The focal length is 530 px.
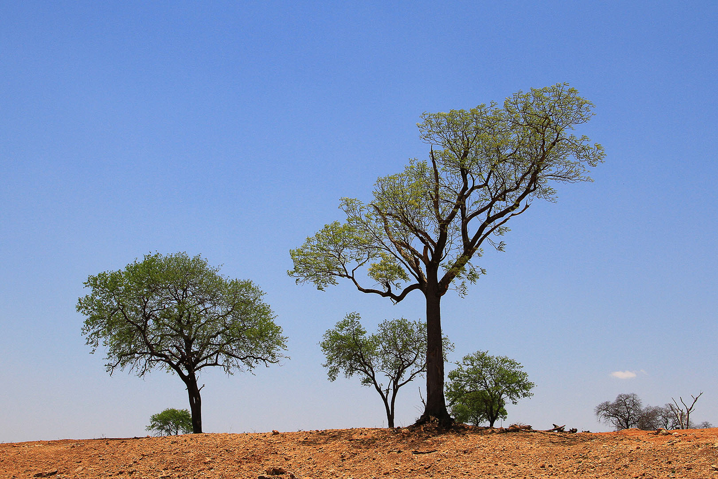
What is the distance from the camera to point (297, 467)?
15.9 meters

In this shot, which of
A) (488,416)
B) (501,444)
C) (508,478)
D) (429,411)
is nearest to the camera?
(508,478)

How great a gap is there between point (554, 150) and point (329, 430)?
13778 mm

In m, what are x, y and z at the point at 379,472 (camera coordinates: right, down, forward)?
(0.58, 6.48, 14.88)

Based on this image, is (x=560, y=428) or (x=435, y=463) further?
(x=560, y=428)

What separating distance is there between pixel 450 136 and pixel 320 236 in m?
6.57

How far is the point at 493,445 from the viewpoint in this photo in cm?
1609

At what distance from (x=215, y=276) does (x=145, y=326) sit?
4.30 metres

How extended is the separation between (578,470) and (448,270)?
8742 millimetres

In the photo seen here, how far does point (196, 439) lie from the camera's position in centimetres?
1959

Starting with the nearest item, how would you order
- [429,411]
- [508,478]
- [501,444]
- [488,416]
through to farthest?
[508,478]
[501,444]
[429,411]
[488,416]

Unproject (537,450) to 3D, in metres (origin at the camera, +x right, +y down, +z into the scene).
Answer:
(5.15, 6.08, 15.40)

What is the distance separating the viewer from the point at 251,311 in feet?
93.8

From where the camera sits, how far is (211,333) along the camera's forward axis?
2786 centimetres

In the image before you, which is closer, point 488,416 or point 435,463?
point 435,463

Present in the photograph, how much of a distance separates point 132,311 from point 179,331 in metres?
2.52

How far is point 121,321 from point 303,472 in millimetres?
15267

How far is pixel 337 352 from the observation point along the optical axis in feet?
108

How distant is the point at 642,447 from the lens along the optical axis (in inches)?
558

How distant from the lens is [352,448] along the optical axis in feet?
56.8

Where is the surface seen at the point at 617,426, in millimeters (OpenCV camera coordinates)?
(17881, 12951, 36938)

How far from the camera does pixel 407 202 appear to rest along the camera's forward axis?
817 inches

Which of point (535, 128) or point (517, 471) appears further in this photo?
point (535, 128)
